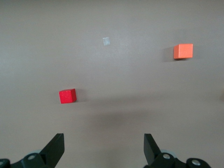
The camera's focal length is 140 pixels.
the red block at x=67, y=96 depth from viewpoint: 21 inches
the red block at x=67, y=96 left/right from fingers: left: 7 inches
